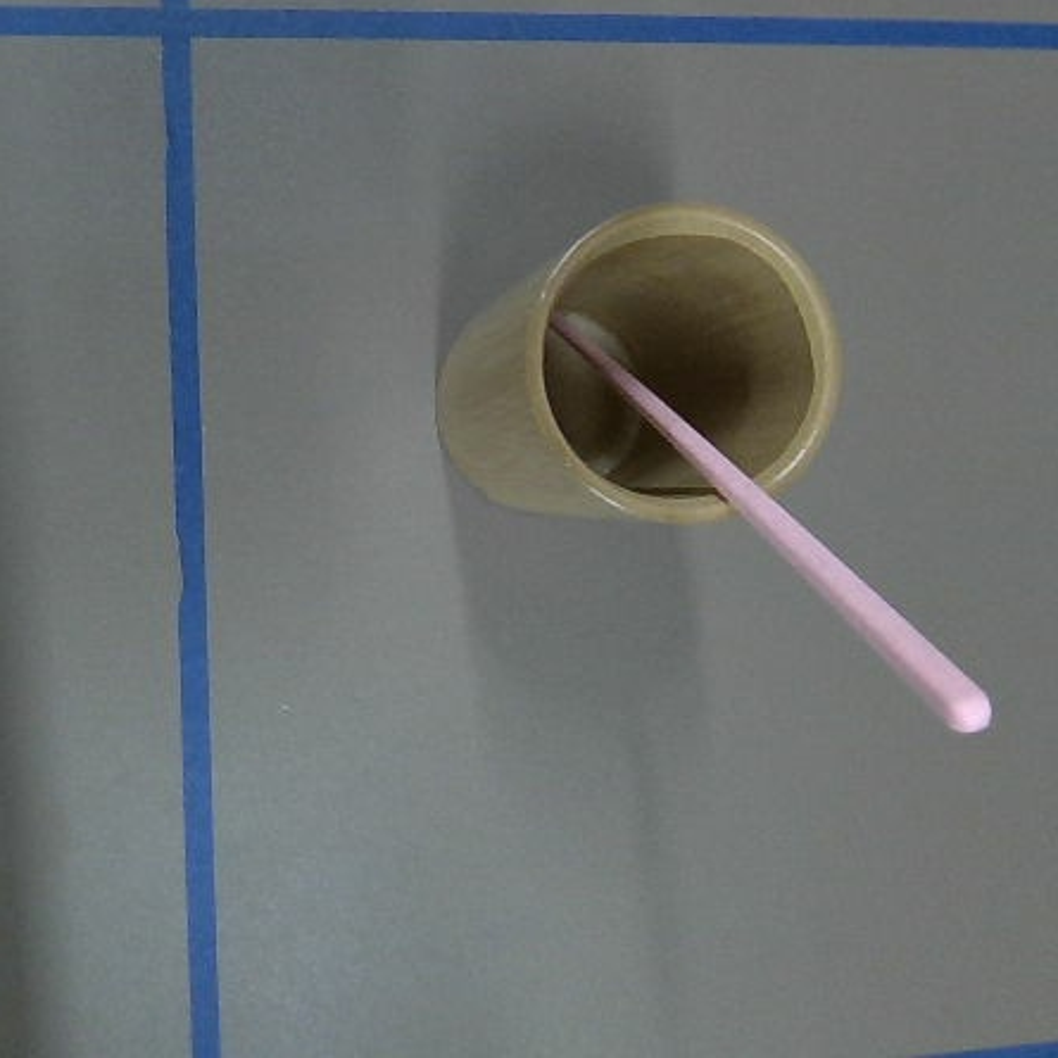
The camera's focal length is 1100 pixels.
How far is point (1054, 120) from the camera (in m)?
0.425
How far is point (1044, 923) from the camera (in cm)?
42.7
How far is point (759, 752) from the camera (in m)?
0.414
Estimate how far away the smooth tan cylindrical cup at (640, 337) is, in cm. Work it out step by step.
Actual size ≈ 7.8 cm
Edges: (630, 517), (648, 206)
Size in the image = √((648 − 630)² + (517 − 206)²) = 312 px
Depth = focal length × actual size / size in the image = 1100 × 7.8 / 312 = 27.5 cm
